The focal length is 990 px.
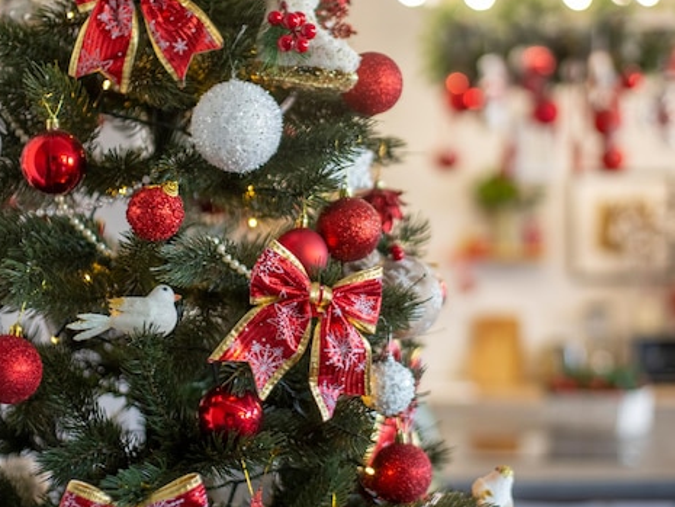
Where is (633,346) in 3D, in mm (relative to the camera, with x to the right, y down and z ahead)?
(1448, 454, 4844)

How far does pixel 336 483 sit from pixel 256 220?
11.1 inches

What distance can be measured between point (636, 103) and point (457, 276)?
48.0 inches

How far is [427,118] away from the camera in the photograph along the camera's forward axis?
5.06 meters

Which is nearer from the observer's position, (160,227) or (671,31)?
(160,227)

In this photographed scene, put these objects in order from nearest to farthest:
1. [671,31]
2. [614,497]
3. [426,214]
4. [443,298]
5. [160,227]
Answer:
[160,227] < [443,298] < [614,497] < [671,31] < [426,214]

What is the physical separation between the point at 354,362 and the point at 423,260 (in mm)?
263

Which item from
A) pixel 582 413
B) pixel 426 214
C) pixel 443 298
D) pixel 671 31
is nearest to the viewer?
pixel 443 298

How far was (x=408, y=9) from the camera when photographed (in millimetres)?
5055

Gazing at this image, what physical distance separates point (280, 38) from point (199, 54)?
9 cm

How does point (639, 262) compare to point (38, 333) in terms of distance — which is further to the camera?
point (639, 262)

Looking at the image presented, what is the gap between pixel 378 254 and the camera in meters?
1.02

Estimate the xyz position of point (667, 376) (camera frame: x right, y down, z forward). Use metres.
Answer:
(1.60, 0.60, 4.81)

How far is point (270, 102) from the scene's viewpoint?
0.89 metres

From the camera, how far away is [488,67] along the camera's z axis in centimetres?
393

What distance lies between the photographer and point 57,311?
2.91 ft

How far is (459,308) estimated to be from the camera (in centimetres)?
512

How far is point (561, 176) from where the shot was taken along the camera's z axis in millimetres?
5056

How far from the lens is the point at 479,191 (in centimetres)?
498

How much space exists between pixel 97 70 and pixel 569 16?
142 inches

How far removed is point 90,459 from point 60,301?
0.14 meters

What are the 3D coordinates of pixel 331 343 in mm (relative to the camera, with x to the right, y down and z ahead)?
(-5, 79, 870)
